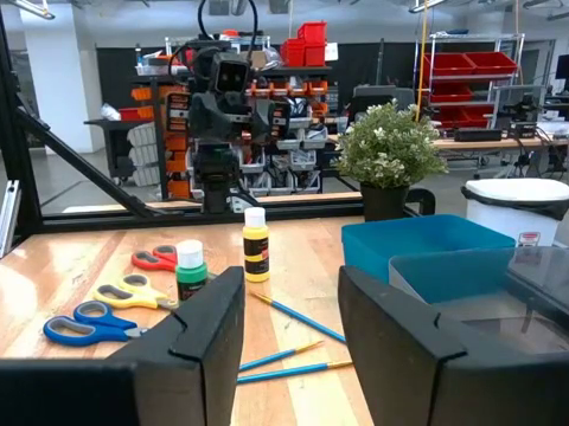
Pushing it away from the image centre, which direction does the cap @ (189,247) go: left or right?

left

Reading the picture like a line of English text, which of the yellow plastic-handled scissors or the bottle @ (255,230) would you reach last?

the bottle

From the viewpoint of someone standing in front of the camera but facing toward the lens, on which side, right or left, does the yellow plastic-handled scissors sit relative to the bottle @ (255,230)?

right

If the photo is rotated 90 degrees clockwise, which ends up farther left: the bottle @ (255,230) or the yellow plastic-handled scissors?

the yellow plastic-handled scissors

